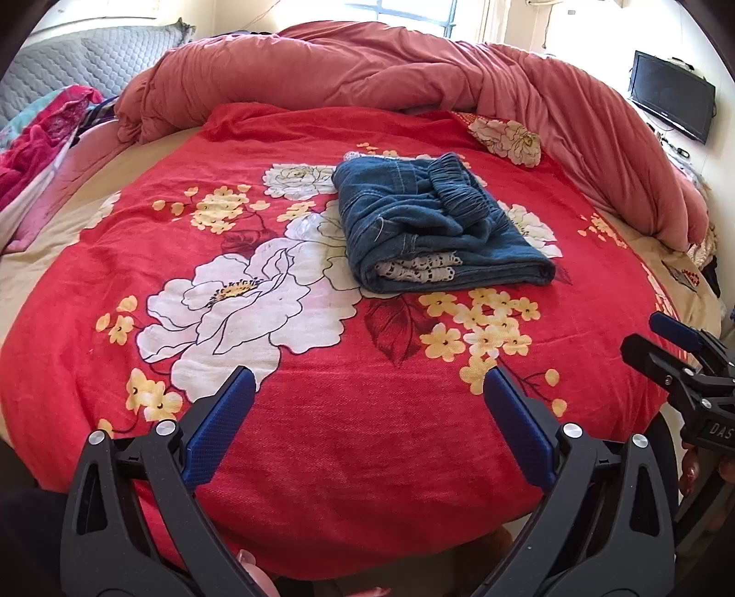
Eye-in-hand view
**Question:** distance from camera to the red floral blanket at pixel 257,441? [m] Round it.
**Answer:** 0.12 meters.

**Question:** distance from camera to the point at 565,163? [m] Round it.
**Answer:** 0.48 meters.

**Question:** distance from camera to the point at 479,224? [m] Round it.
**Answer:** 0.22 meters.

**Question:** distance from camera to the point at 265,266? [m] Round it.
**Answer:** 0.21 meters.

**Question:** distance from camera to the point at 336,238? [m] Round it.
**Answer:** 0.24 meters.

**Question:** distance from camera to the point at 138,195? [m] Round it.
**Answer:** 0.26 meters.

